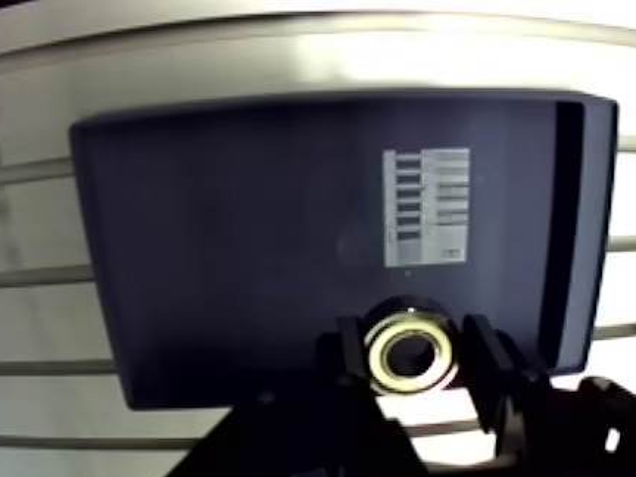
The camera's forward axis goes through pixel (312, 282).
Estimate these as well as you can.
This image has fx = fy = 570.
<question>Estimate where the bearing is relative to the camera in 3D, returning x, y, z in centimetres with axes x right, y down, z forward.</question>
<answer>(3.2, 2.4, 18.4)</answer>
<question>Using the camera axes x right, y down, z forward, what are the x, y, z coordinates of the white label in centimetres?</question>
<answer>(4.8, -3.1, 22.9)</answer>
